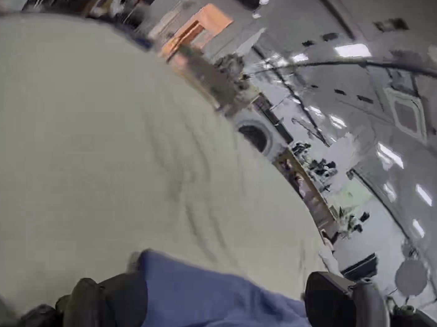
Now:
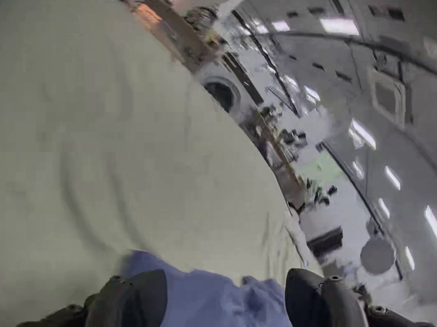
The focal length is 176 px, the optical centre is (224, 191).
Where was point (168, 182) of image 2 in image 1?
[237, 222]
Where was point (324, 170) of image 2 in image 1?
[355, 197]
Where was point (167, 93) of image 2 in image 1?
[222, 150]
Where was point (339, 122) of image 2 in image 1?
[366, 146]
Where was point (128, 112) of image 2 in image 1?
[205, 172]
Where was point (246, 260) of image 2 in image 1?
[288, 278]
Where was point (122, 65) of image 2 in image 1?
[189, 130]
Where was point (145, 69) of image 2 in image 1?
[203, 130]
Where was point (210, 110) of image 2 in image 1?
[251, 157]
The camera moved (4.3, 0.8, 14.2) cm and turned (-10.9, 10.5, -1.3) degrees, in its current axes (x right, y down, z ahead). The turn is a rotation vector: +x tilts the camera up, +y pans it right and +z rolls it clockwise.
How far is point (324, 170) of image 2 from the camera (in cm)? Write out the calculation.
Same point in image 1: (355, 197)
Lens distortion: too large to triangulate
Depth by eye: about 531.4 cm
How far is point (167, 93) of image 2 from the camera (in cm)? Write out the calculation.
Same point in image 1: (222, 150)
Lens distortion: too large to triangulate
Depth by eye: about 42.1 cm
